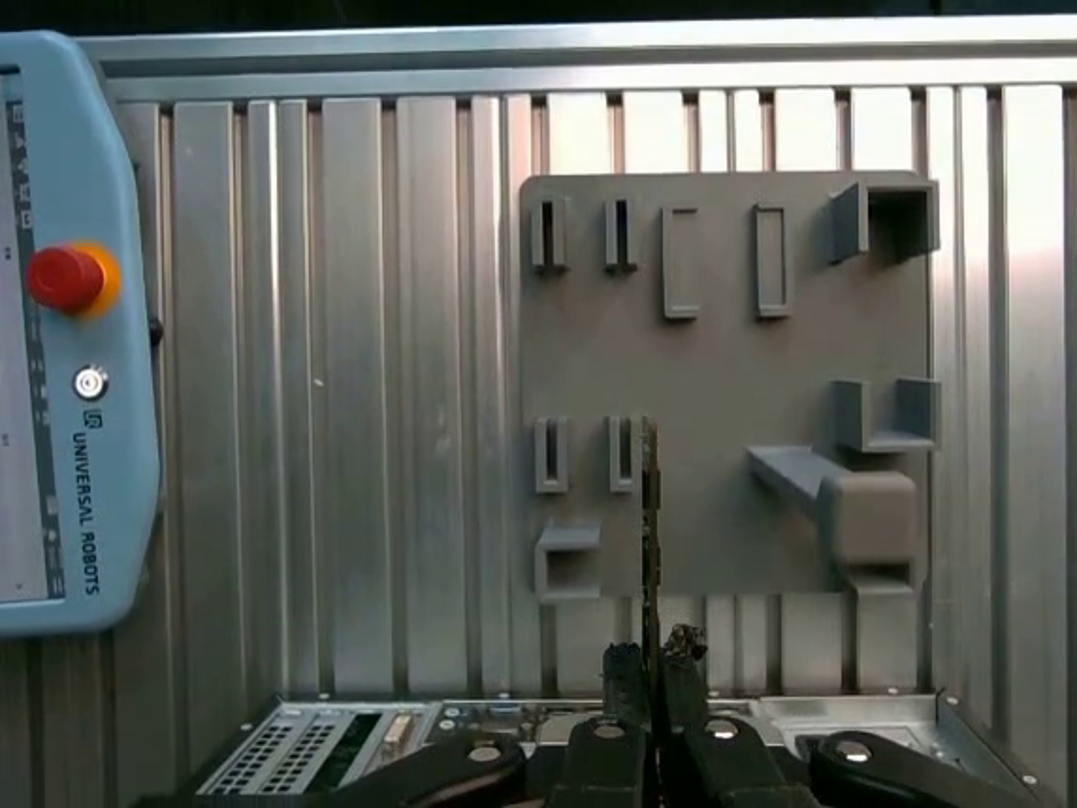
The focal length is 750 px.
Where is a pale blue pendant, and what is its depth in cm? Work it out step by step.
Pixel: (57, 377)
Edge pixels: (80, 48), (80, 631)
Size in the image = 631 - 48 = 583 px
True size ≈ 28.4 cm
Distance from the camera = focal length · true size / size in the image = 750 · 28.4 / 583 = 36.5 cm
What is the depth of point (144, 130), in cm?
38.7
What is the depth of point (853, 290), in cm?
38.0
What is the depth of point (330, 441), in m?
0.389
